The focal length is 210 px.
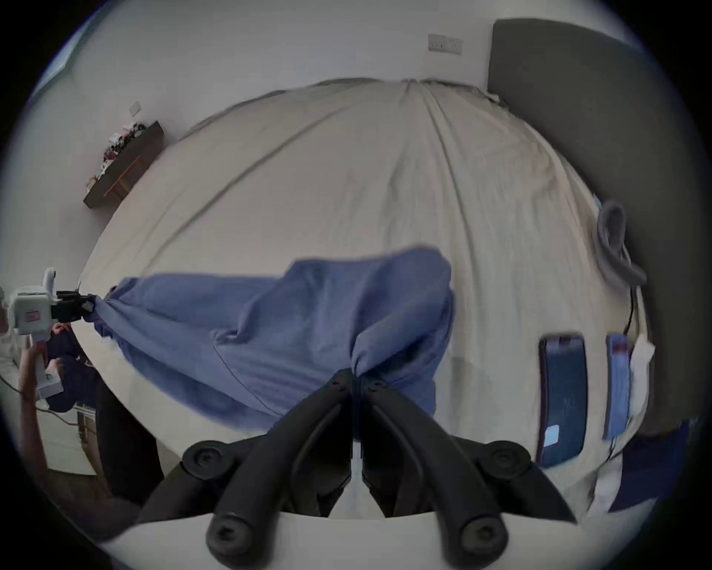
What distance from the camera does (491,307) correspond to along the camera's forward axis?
0.666 feet

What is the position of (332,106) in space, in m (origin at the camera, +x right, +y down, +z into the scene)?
(-0.078, -0.600, 0.539)

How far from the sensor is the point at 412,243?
249 millimetres

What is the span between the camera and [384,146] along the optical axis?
36.5 centimetres

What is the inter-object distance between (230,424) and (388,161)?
1.496ft

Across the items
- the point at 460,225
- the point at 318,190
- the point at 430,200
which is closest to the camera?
the point at 460,225

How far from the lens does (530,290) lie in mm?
204

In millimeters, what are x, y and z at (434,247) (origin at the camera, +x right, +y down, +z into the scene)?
(96, -46, 244)

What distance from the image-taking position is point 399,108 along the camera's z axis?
0.480 meters

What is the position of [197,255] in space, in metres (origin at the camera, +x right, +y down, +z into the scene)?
(-0.265, -0.050, 0.286)

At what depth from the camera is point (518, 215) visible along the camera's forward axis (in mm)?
257

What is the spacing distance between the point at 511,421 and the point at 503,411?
1.6 centimetres

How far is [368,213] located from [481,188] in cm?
20.2

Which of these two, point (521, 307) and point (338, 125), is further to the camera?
point (338, 125)

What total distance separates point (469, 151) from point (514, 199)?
15.7cm

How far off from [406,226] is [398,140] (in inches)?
10.11

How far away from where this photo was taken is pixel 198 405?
176 mm

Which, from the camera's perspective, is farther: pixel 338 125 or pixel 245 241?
pixel 338 125

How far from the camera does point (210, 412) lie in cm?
17.7

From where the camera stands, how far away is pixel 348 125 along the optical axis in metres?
0.434

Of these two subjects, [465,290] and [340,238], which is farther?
[340,238]

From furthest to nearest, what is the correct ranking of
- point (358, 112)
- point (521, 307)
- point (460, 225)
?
point (358, 112), point (460, 225), point (521, 307)

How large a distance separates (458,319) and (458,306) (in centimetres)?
1.4
